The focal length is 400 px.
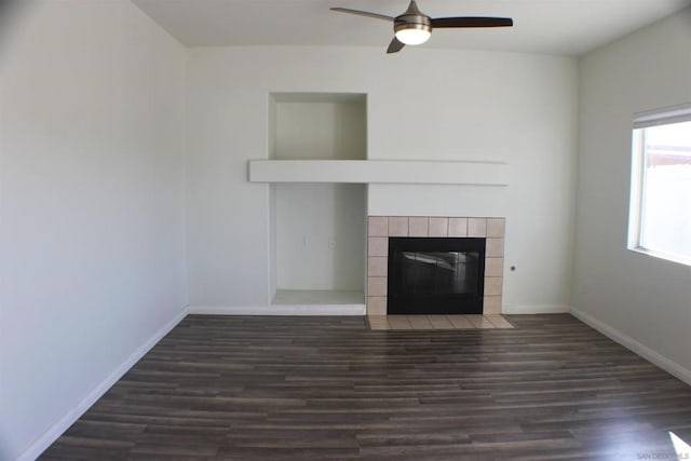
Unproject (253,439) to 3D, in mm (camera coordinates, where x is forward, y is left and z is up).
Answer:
(2104, 488, -1108)

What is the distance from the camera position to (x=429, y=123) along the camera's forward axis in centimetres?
390

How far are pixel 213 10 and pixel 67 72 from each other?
4.00ft

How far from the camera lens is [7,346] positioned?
69.9 inches

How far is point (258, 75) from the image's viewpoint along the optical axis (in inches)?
150

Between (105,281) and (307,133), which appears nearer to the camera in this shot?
(105,281)

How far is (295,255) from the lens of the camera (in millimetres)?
4535

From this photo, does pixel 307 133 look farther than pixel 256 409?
Yes

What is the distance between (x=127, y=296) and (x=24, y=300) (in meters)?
0.97

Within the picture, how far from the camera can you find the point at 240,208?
392 cm

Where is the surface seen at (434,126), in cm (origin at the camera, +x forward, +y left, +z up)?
(390, -87, 102)

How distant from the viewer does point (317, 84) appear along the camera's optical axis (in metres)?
3.82

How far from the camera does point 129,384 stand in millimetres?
2648

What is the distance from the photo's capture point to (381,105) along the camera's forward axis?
152 inches

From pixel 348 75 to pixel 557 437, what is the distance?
3.29 meters

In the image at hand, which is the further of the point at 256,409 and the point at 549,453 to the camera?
the point at 256,409

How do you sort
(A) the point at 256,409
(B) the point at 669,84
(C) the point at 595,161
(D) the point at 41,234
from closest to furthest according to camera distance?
1. (D) the point at 41,234
2. (A) the point at 256,409
3. (B) the point at 669,84
4. (C) the point at 595,161

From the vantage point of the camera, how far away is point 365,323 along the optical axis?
383cm

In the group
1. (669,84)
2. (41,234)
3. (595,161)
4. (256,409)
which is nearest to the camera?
(41,234)

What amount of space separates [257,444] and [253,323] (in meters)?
1.81

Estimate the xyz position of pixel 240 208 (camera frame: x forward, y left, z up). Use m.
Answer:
(3.92, 1.04, 0.21)

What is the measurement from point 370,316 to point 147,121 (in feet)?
8.66

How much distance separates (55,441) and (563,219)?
14.4 feet
